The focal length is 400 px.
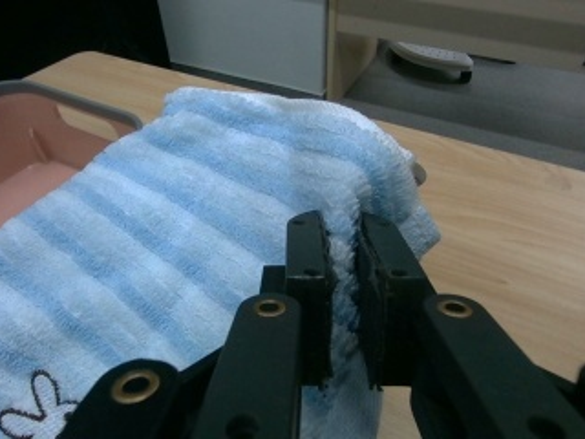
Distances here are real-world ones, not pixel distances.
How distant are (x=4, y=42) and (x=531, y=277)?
1555mm

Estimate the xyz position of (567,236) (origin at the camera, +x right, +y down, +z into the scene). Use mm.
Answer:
(239, 15, 337)

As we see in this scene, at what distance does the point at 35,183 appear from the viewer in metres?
0.401

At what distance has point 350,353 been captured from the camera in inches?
3.55

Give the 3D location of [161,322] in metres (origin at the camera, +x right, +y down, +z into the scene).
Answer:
(-0.032, 0.025, 0.099)

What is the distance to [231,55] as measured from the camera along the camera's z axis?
63.01 inches

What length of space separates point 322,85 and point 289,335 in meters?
1.566

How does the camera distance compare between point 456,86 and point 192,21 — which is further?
point 456,86

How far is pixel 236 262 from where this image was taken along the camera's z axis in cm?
10.6

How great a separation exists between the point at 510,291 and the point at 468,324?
0.277 m

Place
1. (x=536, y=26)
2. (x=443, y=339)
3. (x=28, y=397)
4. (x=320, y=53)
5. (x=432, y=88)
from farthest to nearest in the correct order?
(x=432, y=88) > (x=320, y=53) > (x=536, y=26) > (x=28, y=397) > (x=443, y=339)

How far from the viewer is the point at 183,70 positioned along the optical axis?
5.717 feet

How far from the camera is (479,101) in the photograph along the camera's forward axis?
162.6cm

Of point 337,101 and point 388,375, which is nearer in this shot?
point 388,375

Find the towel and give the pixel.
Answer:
[218,211]

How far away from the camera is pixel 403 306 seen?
0.075m

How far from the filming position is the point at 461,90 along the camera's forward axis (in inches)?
66.66

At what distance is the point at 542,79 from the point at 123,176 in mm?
2097
